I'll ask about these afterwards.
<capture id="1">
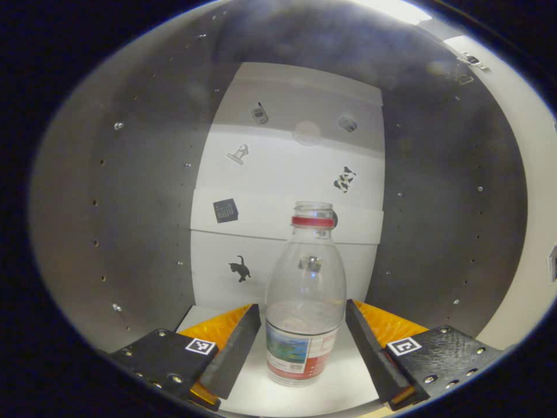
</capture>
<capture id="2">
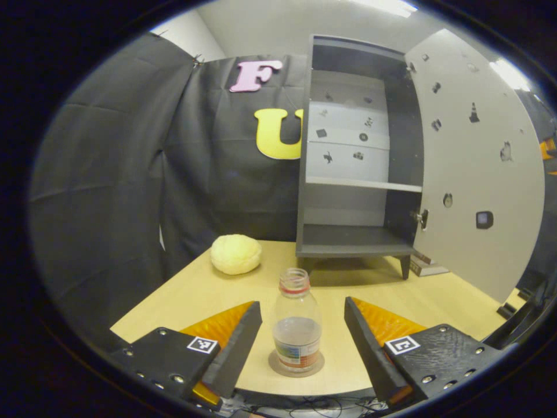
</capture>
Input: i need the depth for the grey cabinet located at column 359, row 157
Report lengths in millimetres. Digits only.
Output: 673
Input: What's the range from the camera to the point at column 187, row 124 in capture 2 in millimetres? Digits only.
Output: 833
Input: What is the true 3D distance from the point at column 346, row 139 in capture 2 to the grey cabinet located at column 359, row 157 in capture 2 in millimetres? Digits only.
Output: 99
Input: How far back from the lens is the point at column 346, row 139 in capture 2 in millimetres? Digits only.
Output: 670
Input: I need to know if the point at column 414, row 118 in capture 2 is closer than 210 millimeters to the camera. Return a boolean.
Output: False
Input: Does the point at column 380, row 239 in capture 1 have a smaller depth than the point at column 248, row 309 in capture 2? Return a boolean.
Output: False
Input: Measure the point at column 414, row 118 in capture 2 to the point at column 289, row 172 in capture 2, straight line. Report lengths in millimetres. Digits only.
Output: 590
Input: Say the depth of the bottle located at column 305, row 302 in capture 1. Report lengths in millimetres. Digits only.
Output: 106
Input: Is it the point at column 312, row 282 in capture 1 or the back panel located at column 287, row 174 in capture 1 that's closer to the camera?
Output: point at column 312, row 282 in capture 1
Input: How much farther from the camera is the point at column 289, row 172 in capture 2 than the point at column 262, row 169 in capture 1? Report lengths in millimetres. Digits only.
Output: 525
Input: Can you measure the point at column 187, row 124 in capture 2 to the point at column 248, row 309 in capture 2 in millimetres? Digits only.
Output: 1051
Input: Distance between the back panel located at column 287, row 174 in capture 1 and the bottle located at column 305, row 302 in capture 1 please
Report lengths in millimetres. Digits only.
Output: 245
